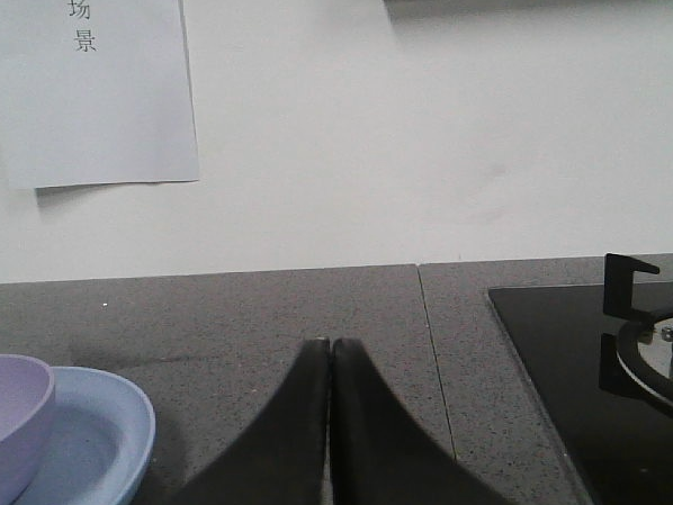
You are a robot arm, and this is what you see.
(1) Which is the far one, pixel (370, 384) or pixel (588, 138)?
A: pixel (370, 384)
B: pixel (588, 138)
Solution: B
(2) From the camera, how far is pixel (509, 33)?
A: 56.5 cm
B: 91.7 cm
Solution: A
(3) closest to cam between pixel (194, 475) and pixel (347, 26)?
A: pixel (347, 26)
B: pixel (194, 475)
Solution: B
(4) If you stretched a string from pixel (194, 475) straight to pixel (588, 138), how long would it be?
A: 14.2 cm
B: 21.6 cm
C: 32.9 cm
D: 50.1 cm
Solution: D
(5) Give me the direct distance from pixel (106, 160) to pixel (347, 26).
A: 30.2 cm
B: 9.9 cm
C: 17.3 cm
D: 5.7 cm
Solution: A
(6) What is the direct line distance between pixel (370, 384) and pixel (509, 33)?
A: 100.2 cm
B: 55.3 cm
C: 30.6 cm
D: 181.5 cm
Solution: B
